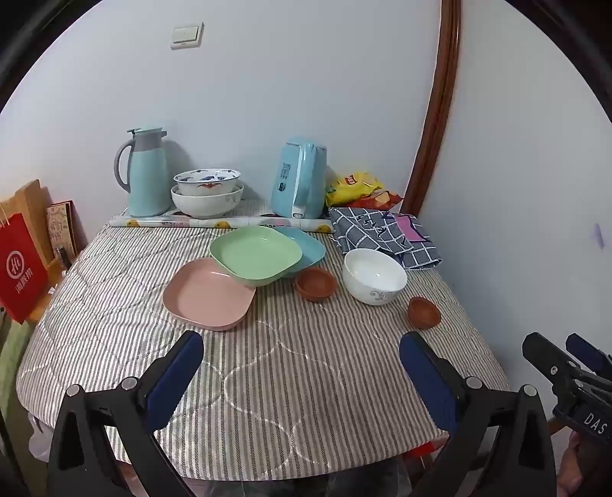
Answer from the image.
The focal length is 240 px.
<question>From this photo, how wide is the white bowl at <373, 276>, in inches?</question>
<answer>4.5 inches.</answer>
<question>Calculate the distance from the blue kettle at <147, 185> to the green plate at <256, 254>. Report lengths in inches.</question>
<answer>14.5 inches.</answer>
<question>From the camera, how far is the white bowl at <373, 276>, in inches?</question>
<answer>17.5 inches.</answer>
